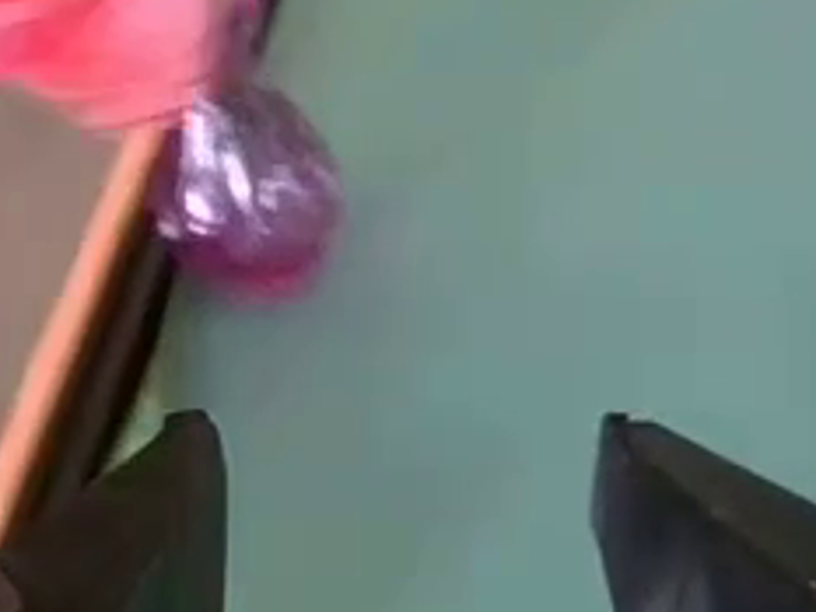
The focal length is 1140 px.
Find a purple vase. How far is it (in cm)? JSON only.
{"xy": [246, 183], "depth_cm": 34.1}
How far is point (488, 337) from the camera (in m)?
0.35
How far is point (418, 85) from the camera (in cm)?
43.0
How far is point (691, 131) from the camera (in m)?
0.39
